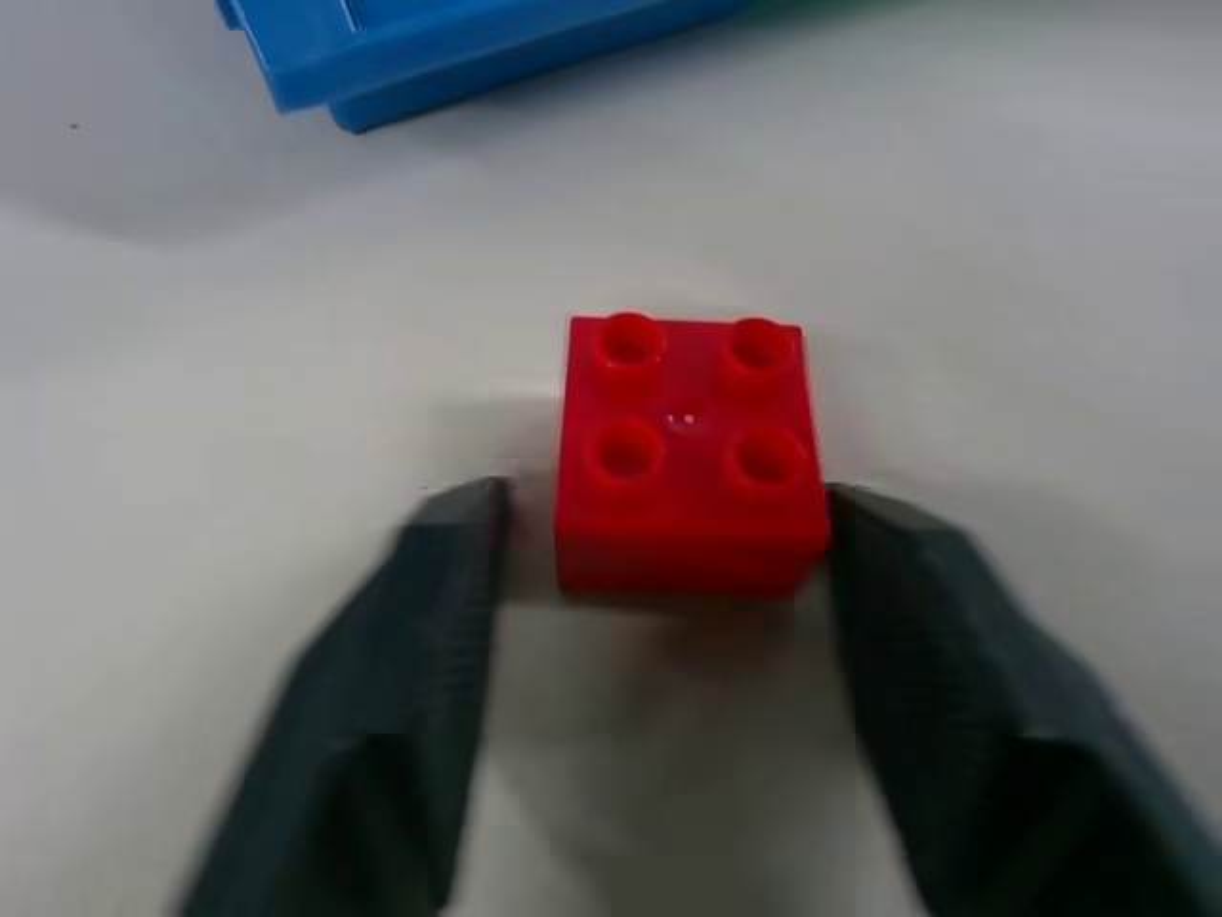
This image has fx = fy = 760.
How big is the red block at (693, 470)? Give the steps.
Physical span ~ 3.6 cm
Edges: (691, 595), (697, 322)
Apparent span = sqrt((697 - 691)**2 + (595 - 322)**2) = 273 px
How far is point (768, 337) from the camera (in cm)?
9.8
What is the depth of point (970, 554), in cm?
7.6
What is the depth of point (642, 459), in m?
0.088
